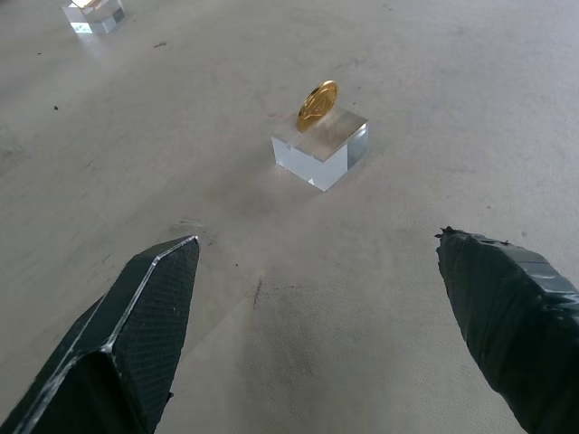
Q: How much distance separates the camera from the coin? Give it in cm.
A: 14.6
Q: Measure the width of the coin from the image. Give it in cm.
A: 1.1
